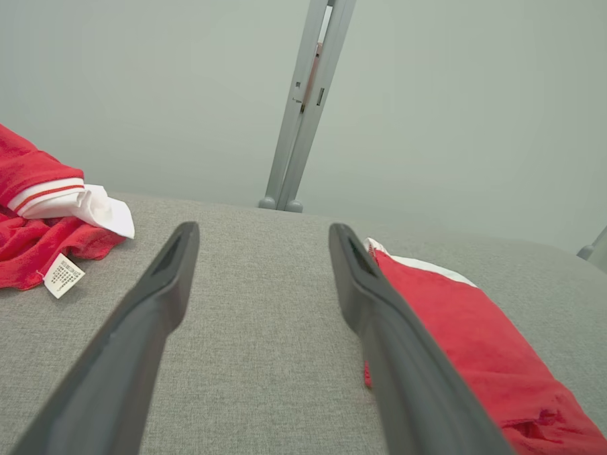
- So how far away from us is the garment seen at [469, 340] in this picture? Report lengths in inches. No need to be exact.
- 11 in from the camera.
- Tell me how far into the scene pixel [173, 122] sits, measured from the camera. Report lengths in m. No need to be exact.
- 0.63 m or so.
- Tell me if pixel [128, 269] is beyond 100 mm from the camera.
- Yes.
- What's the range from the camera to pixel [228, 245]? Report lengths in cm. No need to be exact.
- That's 35 cm.
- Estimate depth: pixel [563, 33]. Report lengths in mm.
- Looks like 712 mm.
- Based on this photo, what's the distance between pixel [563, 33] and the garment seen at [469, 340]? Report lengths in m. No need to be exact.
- It's about 0.77 m.
